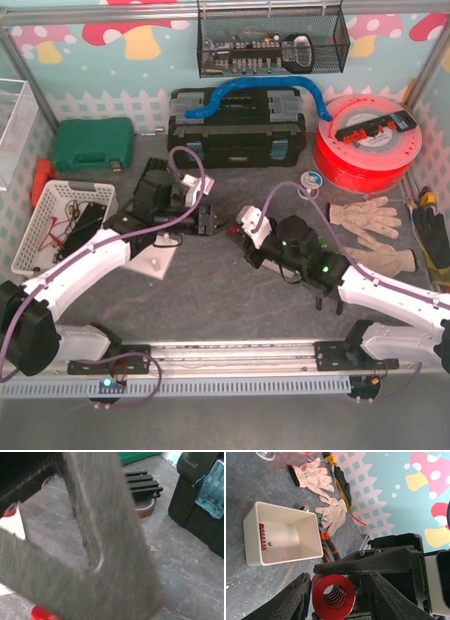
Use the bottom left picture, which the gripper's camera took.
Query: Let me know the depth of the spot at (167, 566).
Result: 41.7 centimetres.
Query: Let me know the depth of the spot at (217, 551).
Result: 45.2 centimetres.
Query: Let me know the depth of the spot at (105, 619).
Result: 5.9 centimetres.
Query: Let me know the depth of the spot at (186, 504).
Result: 45.6 centimetres.
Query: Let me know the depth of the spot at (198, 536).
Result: 47.0 centimetres.
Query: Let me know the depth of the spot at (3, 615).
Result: 30.8 centimetres.
